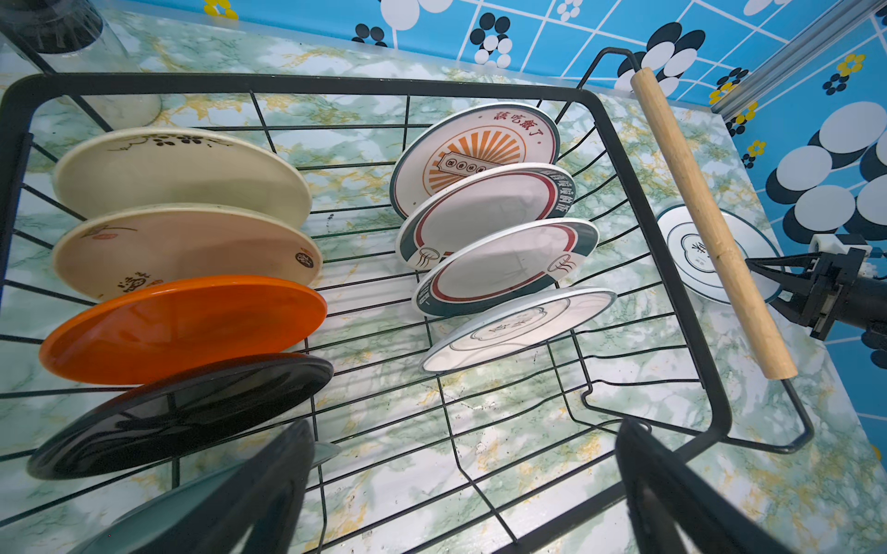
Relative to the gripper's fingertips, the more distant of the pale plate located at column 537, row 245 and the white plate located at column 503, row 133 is the white plate.
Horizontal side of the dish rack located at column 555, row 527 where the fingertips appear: left
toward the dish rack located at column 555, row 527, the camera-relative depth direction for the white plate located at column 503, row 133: closer
